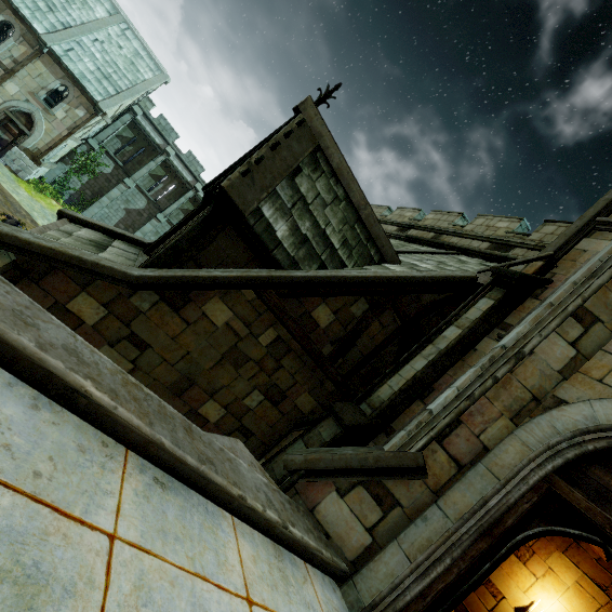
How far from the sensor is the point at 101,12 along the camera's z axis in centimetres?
2576

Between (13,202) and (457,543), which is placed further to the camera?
(13,202)

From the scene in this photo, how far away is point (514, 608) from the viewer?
835 centimetres

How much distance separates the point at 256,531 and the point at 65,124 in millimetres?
30522

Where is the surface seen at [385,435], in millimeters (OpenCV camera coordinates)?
(1754, 2869, 7594)

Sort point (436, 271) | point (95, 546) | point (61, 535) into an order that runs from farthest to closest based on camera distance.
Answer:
point (436, 271), point (95, 546), point (61, 535)

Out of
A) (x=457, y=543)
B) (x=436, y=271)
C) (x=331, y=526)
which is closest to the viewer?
(x=457, y=543)

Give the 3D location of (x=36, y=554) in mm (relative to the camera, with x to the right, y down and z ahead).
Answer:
(-1289, 1185, 1616)

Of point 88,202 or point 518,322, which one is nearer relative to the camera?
point 518,322

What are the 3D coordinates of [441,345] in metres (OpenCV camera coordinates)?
(3.09, 0.91, 7.88)

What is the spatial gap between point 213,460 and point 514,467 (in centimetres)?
345

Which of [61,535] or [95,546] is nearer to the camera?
[61,535]

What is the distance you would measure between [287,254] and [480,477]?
5672 millimetres

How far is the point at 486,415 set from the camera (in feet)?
14.9

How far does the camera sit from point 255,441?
337 inches

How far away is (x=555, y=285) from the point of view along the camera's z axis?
7.96 meters

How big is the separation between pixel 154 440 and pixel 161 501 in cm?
46

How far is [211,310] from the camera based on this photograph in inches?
282

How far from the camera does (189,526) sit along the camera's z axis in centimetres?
270

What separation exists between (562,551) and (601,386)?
7.40 m

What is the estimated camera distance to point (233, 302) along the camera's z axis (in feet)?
23.8

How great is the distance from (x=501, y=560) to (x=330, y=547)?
1919 mm

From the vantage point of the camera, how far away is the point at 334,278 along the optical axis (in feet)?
25.2
